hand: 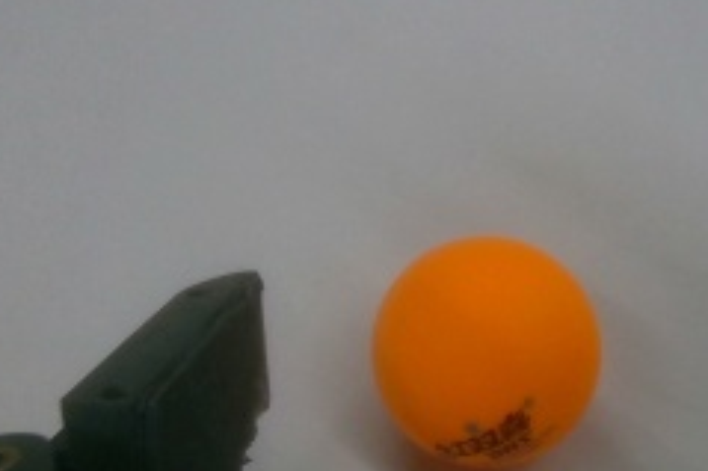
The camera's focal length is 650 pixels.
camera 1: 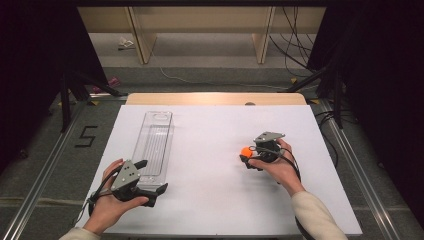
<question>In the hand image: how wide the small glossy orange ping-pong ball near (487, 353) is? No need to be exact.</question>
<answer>Around 0.04 m.</answer>
